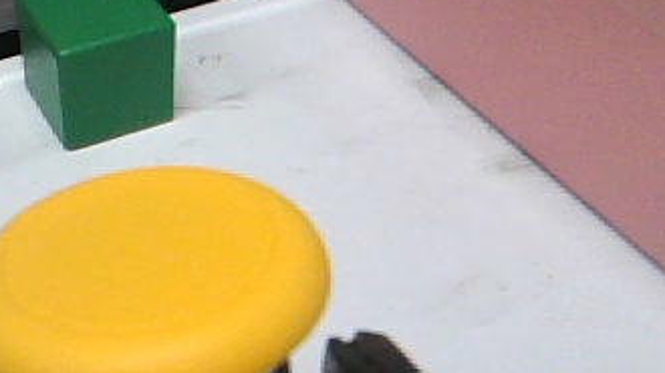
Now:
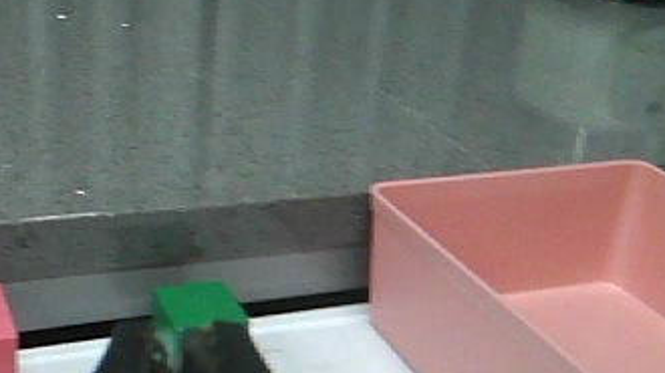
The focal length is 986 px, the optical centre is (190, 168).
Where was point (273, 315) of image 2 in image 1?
[202, 5]
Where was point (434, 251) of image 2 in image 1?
out of view
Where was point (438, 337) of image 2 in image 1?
[465, 14]
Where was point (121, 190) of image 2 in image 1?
out of view
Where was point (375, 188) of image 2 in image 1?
out of view
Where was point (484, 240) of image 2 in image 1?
out of view
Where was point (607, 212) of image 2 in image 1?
out of view
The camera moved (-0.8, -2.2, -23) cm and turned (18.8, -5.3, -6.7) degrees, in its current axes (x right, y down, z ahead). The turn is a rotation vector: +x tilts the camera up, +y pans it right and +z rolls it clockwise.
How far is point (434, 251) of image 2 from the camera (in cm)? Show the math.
Match in image 1: out of view, so can't triangulate
Estimated depth ≈ 59.8 cm
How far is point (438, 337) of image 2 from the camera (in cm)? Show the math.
Match in image 1: (465, 14)
Lens distortion: small
With the camera's turn undone = (465, 14) rotated by (-18.8, 5.3, 6.7) degrees = (567, 381)
Disparity in x = 567 - 438 = 129 px
Pixels from centre = 567 - 190 = 377 px
Depth = (focal length * move right - pixels from centre * move ahead) / disparity = (986 * (-0.8) - 377 * (-23)) / 129 = (-788.8 - (-8671)) / 129 = 7882.2 / 129 = 61.1 cm
